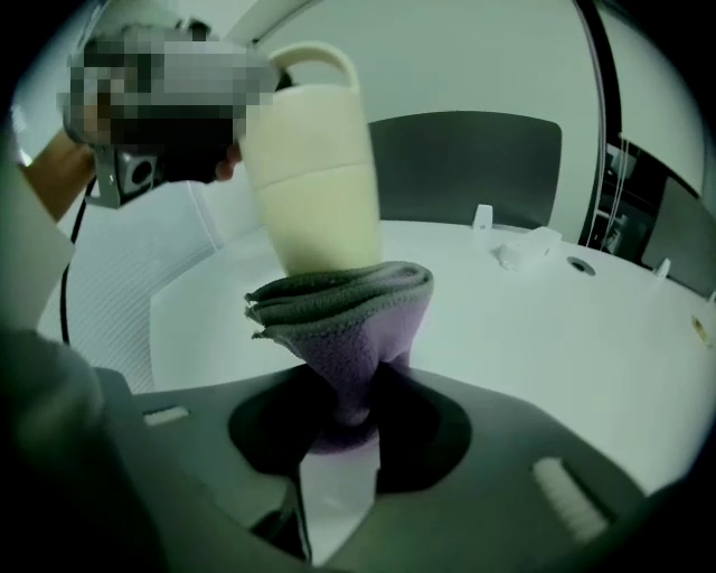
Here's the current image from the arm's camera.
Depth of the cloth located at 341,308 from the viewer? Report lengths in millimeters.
84mm
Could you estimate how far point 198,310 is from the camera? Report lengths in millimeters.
266mm
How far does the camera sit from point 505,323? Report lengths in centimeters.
14.6cm
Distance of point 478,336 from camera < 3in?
no
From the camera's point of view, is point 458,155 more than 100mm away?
yes
